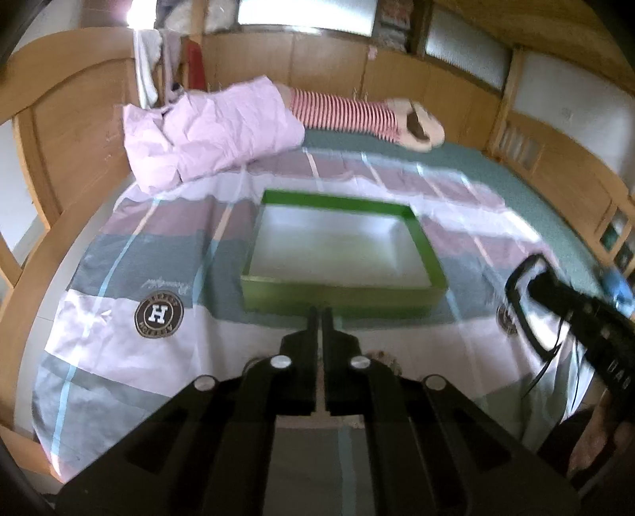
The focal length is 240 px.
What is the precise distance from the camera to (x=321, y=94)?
0.97 m

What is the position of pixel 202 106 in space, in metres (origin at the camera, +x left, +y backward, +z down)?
(0.323, -0.538, -0.408)

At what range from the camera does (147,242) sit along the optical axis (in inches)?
14.82

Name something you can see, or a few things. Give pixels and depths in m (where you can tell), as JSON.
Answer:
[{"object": "cream watch", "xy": [383, 357]}, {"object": "open green box", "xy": [337, 201], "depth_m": 0.436}, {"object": "black watch", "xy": [520, 310], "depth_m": 0.126}]

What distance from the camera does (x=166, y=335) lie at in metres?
0.26

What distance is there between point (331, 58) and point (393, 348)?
1287 mm

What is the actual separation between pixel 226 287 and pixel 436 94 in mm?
1515

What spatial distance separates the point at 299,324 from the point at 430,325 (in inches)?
7.80

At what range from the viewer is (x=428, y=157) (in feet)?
3.08

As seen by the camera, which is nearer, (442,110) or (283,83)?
(283,83)

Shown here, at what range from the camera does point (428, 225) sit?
19.95 inches

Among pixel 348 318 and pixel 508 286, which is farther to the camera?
pixel 348 318

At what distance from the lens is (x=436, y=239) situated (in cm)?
48.3

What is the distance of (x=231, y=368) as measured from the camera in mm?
253

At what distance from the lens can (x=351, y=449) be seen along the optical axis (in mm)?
201

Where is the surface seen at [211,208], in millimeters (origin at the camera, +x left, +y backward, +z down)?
(217, -460, -88)

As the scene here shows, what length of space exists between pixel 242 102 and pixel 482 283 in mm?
796

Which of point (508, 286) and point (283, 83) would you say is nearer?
point (508, 286)
